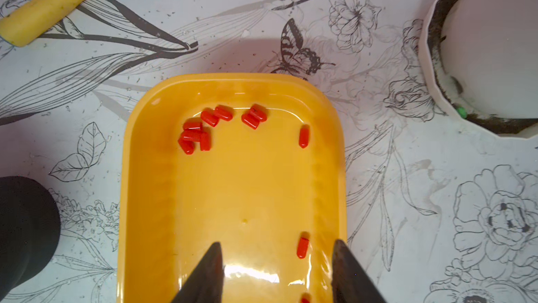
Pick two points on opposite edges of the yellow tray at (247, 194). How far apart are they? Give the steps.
True size ≈ 16.4 cm
Edges: (120, 204), (345, 204)
Size in the image = 345 - 120 = 225 px
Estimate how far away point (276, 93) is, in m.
0.208
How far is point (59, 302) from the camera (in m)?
0.230
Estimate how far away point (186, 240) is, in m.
0.230
